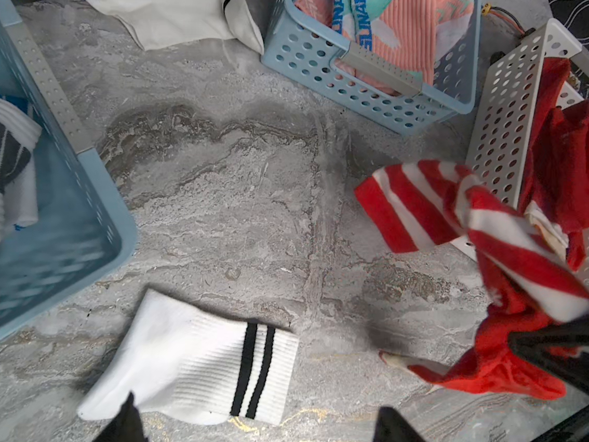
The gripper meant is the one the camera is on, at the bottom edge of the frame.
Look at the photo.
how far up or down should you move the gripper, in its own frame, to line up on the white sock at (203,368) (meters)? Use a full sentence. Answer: For the arm to point straight at the white sock at (203,368), its up/down shift in the gripper's frame is 0.128m down.
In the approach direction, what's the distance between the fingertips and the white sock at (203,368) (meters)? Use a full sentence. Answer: The fingertips would draw even with the white sock at (203,368) after a forward move of 0.140m.
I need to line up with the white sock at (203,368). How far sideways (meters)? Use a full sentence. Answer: The off-center distance of the white sock at (203,368) from the gripper centerline is 0.045m to the left.
